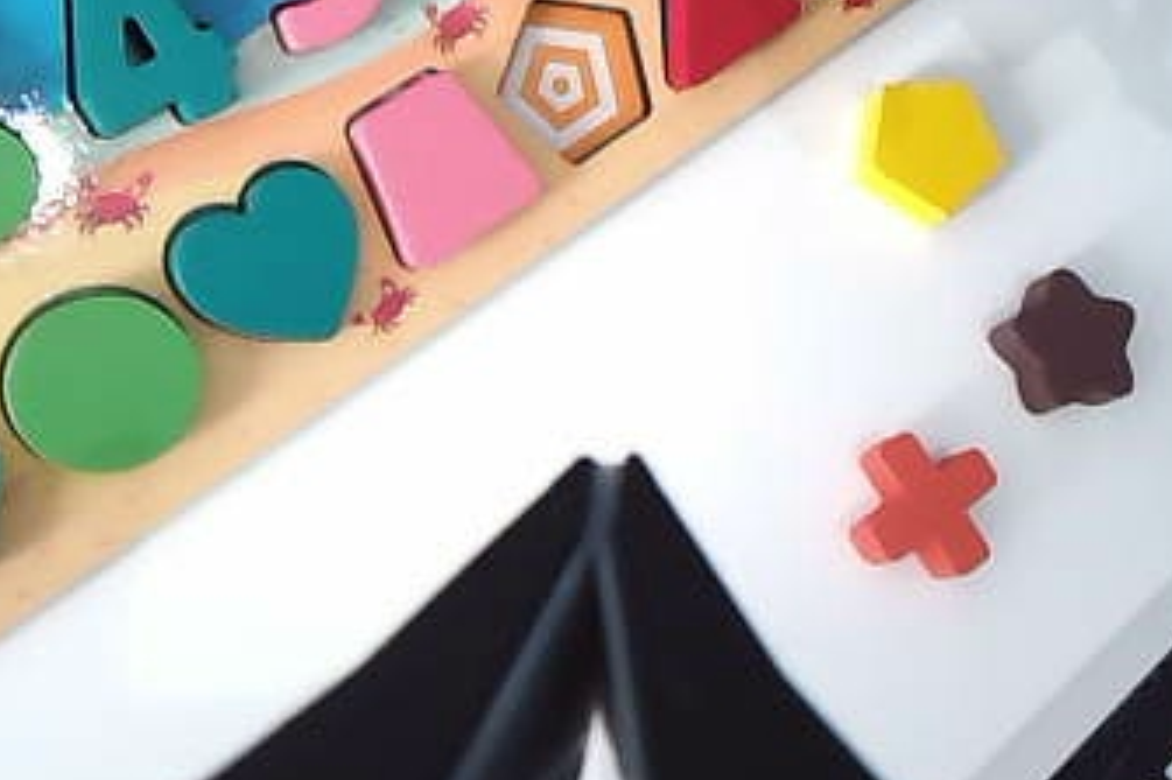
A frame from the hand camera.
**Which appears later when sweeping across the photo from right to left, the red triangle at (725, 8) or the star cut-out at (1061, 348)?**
The red triangle.

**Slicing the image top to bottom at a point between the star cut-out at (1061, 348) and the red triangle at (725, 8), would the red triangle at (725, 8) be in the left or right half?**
Left.

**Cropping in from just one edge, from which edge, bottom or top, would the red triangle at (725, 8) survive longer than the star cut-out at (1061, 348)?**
Bottom.

